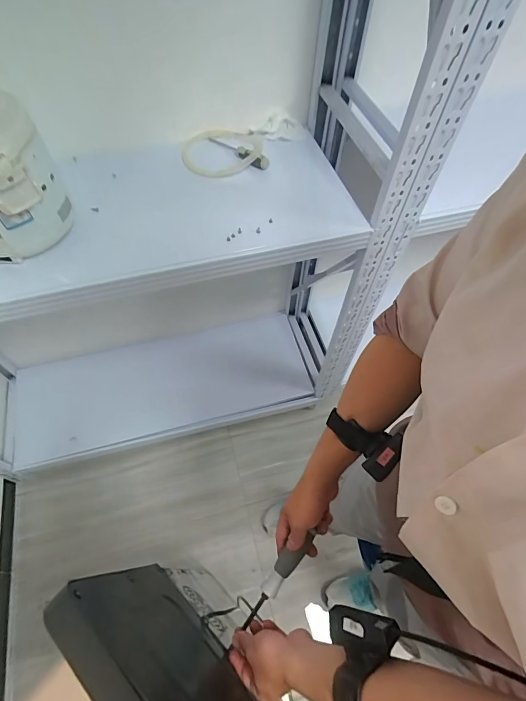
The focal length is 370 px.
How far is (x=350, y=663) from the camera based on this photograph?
14.89 inches

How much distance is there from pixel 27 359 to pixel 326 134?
4.568 feet

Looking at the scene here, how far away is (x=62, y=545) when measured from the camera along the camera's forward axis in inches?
50.46

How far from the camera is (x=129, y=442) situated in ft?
4.45

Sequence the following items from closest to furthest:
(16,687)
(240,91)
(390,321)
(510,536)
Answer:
(510,536) → (390,321) → (240,91) → (16,687)

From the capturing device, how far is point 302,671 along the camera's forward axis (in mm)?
403

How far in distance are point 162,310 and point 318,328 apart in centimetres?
70.4

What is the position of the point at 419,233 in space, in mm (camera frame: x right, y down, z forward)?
(337, -252, 792)

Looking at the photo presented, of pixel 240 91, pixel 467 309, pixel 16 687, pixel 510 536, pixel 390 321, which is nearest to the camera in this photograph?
pixel 510 536

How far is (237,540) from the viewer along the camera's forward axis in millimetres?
1292

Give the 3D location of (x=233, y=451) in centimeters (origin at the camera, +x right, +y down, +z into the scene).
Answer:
(-11.6, 40.3, 146.0)

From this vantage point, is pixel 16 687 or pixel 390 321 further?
pixel 16 687

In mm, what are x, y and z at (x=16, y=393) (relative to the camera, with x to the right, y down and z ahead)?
(-1033, 180, 1542)

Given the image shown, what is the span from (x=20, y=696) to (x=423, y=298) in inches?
62.19

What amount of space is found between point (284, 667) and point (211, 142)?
1.00 m

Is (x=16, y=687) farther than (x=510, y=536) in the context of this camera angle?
Yes

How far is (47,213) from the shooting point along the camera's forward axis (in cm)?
66.7

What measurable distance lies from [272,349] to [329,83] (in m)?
1.09

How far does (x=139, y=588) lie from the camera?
0.47m

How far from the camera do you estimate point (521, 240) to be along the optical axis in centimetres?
26.0

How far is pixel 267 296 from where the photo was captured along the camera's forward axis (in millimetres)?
1619

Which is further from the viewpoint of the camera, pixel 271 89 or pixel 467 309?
pixel 271 89

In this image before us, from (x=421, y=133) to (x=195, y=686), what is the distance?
84.0cm
